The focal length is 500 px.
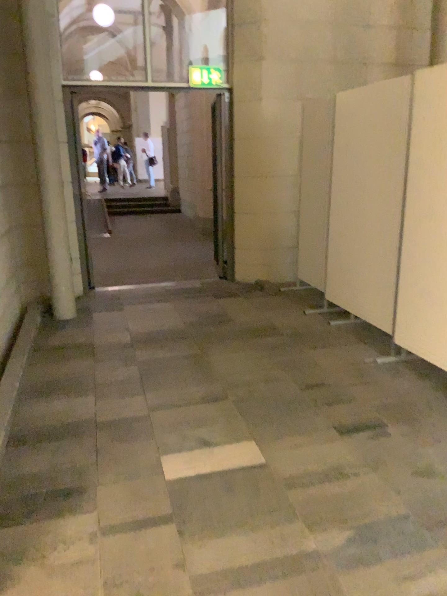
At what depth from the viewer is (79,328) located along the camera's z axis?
4402mm

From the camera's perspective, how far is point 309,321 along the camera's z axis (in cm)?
445

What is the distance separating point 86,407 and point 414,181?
2.50m

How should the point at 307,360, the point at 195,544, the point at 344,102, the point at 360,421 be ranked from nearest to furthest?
the point at 195,544 < the point at 360,421 < the point at 307,360 < the point at 344,102

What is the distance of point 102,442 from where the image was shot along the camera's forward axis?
8.61ft

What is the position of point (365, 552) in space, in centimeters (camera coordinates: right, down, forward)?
(54, 99, 188)

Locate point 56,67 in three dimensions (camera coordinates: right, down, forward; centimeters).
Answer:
(-143, -192, 425)

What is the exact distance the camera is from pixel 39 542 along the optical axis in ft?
6.38

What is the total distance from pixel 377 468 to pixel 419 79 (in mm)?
2299

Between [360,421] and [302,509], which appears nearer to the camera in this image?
[302,509]

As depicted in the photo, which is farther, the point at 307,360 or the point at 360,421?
the point at 307,360

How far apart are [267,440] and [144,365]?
1.28 m

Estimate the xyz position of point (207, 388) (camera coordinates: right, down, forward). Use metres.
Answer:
(-0.10, 0.63, 3.21)

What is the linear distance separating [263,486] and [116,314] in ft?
9.36

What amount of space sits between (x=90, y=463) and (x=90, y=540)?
529 mm

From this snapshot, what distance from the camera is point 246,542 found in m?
1.92

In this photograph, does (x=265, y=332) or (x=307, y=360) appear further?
(x=265, y=332)

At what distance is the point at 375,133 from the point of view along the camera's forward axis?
12.1ft

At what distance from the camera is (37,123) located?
178 inches

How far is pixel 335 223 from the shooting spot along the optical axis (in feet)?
14.5

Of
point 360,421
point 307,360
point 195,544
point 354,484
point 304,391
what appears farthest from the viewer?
point 307,360

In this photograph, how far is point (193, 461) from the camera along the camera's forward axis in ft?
8.03

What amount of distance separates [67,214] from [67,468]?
8.95ft
